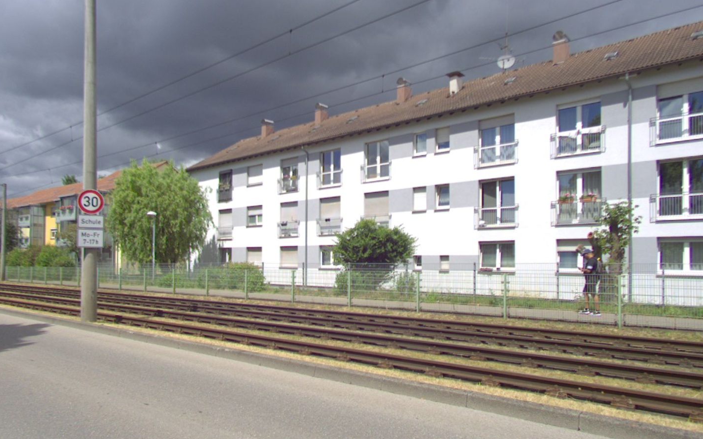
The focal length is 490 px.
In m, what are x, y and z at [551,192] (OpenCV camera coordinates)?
(8.28, -1.08, 21.12)

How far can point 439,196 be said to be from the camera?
25.0m

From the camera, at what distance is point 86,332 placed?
9.77 meters

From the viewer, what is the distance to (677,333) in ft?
33.4

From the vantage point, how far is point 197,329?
38.0 feet

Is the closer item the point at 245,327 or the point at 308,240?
the point at 245,327

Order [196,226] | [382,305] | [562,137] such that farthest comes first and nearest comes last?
[196,226]
[562,137]
[382,305]

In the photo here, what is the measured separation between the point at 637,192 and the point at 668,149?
1.74m

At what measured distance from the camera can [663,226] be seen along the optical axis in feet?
61.0

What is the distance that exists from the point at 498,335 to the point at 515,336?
0.35 metres

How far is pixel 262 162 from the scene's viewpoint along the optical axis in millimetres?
33207

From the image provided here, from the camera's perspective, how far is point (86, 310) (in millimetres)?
16753

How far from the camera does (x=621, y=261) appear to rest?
16319mm

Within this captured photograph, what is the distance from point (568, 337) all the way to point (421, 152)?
16557 mm

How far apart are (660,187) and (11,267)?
45.7 m

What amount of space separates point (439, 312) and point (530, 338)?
3566 mm

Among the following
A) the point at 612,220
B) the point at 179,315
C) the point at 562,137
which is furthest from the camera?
the point at 562,137

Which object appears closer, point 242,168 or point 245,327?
point 245,327

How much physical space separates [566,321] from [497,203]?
1170cm

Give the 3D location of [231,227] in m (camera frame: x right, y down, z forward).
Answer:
(-8.64, 0.55, 35.14)

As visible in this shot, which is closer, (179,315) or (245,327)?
(245,327)

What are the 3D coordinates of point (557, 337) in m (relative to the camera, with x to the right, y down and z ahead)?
(4.27, 2.40, 10.40)

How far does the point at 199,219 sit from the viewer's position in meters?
32.3
